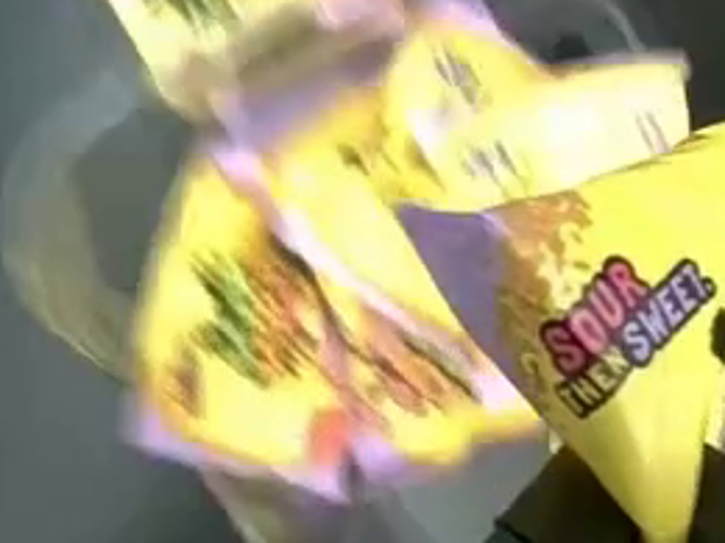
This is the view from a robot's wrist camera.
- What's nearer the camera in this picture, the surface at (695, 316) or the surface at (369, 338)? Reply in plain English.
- That's the surface at (695, 316).
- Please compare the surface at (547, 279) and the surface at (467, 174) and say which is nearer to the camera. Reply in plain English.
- The surface at (547, 279), by the look of it.
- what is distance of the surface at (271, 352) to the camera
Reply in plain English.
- The camera is 22.5 cm from the surface at (271, 352).
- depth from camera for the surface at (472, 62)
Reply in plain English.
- The surface at (472, 62) sits about 24.1 cm away.
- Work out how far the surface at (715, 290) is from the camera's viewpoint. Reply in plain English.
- Its depth is about 8.1 cm.
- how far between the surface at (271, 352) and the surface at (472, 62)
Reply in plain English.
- Looks like 9.2 cm.
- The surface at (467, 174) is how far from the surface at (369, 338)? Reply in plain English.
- approx 5.0 cm
